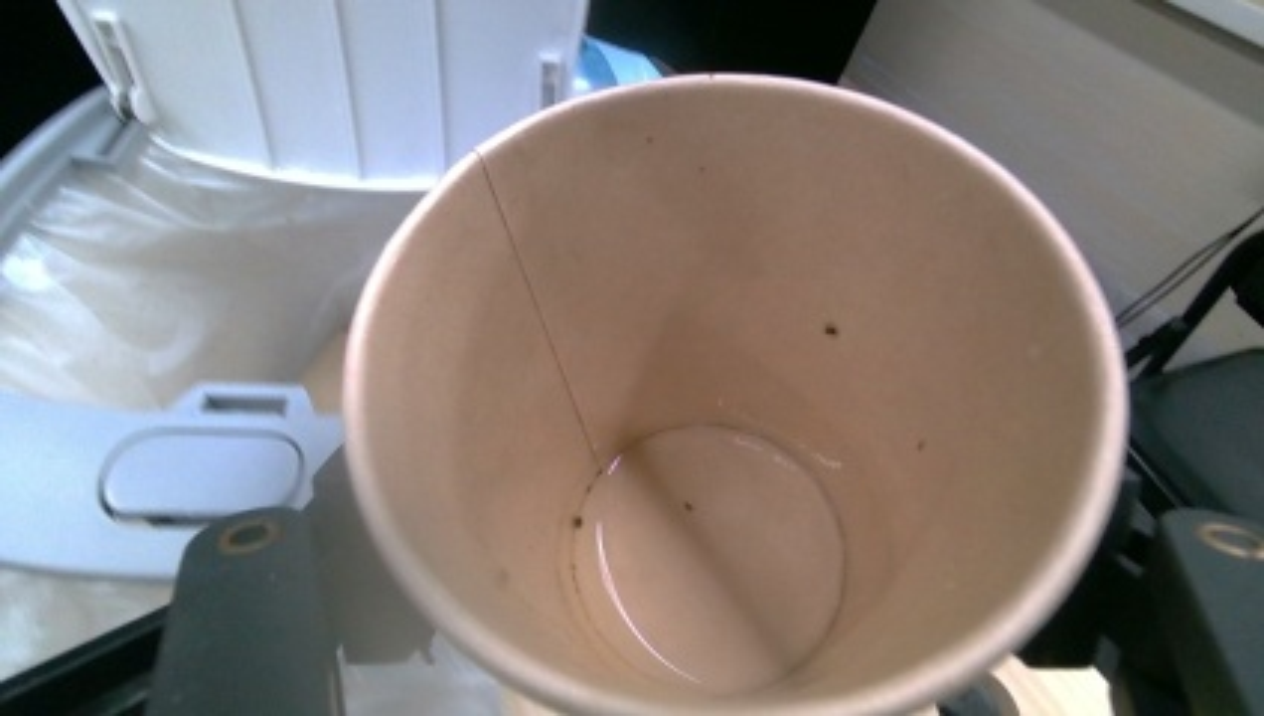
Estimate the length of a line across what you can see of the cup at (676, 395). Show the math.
Physical size ≈ 8.0 cm
Endpoints: (347, 395), (1125, 395)
Size in the image = 1125 − 347 = 778 px
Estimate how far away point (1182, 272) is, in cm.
126.7
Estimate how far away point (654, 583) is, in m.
0.16
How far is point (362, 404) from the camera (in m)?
0.07
